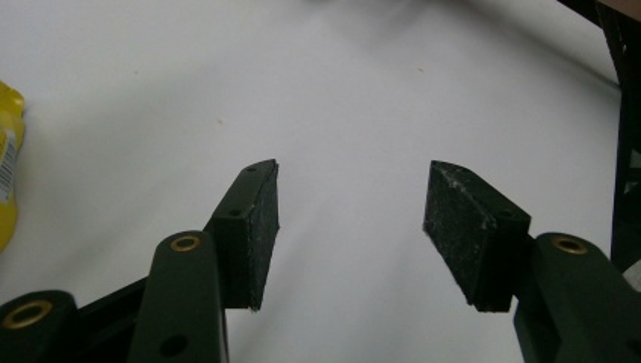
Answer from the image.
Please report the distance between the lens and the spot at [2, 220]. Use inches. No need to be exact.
5 inches
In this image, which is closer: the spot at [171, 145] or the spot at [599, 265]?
The spot at [599, 265]
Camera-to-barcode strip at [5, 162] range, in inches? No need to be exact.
5 inches
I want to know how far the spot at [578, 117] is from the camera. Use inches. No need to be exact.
11 inches
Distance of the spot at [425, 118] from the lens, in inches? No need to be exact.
9 inches
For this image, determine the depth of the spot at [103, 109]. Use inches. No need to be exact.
7 inches
